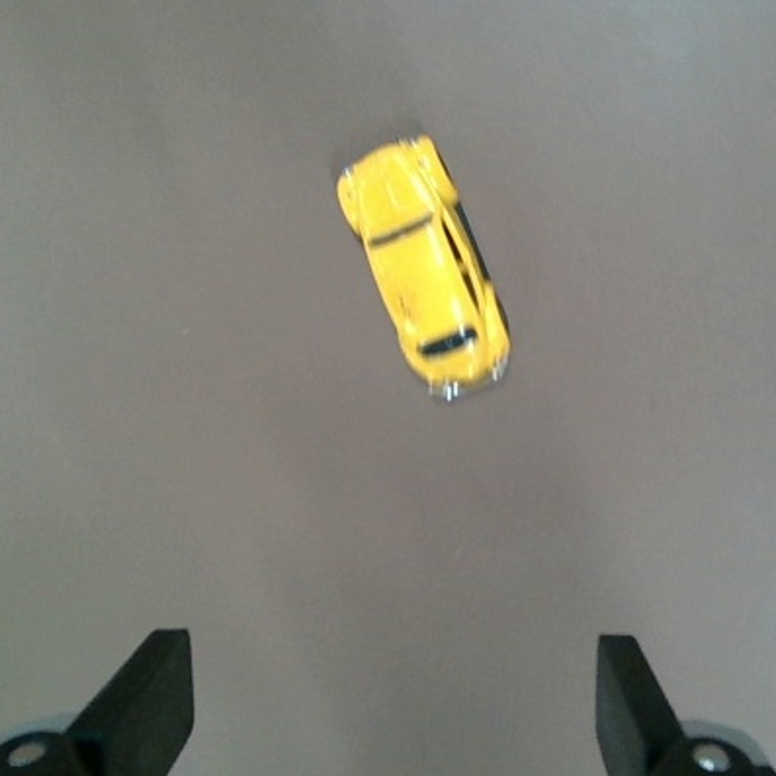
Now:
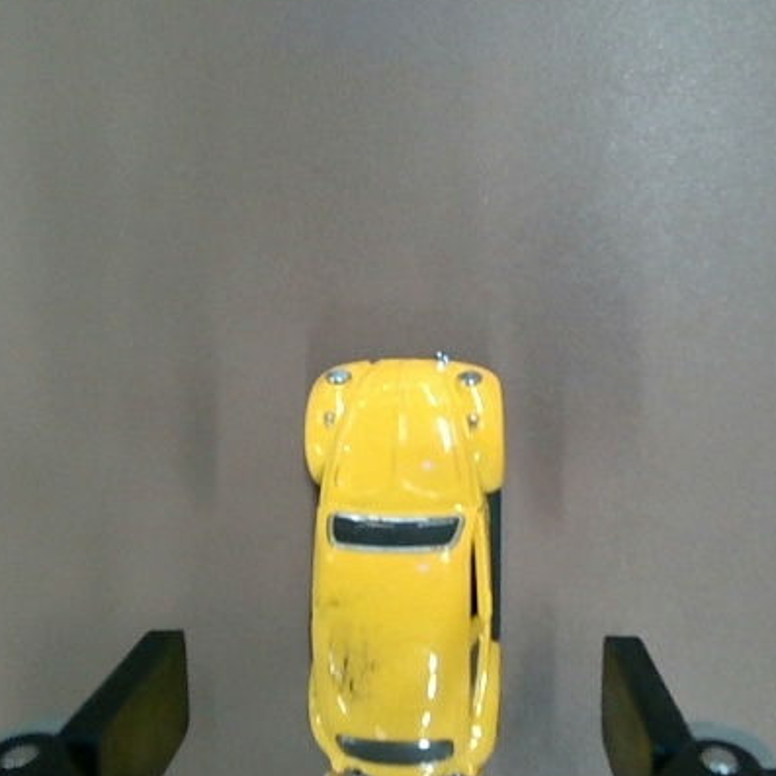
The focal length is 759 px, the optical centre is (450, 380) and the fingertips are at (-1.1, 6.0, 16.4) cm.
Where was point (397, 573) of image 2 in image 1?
[408, 248]
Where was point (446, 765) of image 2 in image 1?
[481, 351]
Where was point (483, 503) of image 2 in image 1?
[448, 208]
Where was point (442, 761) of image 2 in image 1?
[477, 346]
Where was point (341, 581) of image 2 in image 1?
[384, 264]
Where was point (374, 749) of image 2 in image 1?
[437, 346]
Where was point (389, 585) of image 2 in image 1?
[407, 255]
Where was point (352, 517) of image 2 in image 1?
[378, 235]
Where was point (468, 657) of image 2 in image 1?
[463, 281]
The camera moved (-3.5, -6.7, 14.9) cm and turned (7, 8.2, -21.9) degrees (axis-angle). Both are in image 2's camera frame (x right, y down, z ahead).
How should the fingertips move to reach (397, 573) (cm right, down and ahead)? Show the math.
Match in image 1: (408, 248)
Lens distortion: small
Without the rotation = (408, 248) rotated by (-7, -8.2, 21.9) degrees = (337, 312)
Disparity in y = 312 - 573 = -261 px
Pixels from centre = 312 - 380 = -68 px
Depth = (focal length · move down - pixels from centre · move ahead) / disparity = (759 · (-6.7) - (-68) · 14.9) / (-261) = (-5085.3 - (-1013.2)) / (-261) = -4072.1 / (-261) = 15.6 cm
Right of the camera = (x - centre x) · depth / focal length = (397 - 450) · 15.6 / 759 = -1.1 cm
Down from the camera = (y - centre y) · depth / focal length = (573 - 380) · 15.6 / 759 = 4.0 cm
From the fingertips = (right, down, depth) - fingertips = (-1.1, 4.0, 15.6) - (-1.1, 6.0, 16.4) = (0.0, -2.0, -0.8) cm
Would closing now pinch that exact spot? no
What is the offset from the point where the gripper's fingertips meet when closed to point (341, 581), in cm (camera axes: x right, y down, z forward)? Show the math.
Match in image 1: (384, 264)
Lens distortion: small
Without the rotation = (384, 264) rotated by (-7, -8.2, 21.9) degrees = (308, 317)
Disparity in y = 317 - 581 = -264 px
Pixels from centre = 317 - 380 = -63 px
Depth = (focal length · move down - pixels from centre · move ahead) / disparity = (759 · (-6.7) - (-63) · 14.9) / (-264) = (-5085.3 - (-938.7)) / (-264) = -4146.6 / (-264) = 15.7 cm
Right of the camera = (x - centre x) · depth / focal length = (341 - 450) · 15.7 / 759 = -2.3 cm
Down from the camera = (y - centre y) · depth / focal length = (581 - 380) · 15.7 / 759 = 4.2 cm
From the fingertips = (right, down, depth) - fingertips = (-2.3, 4.2, 15.7) - (-1.1, 6.0, 16.4) = (-1.2, -1.8, -0.7) cm
Would closing now pinch that exact spot? no
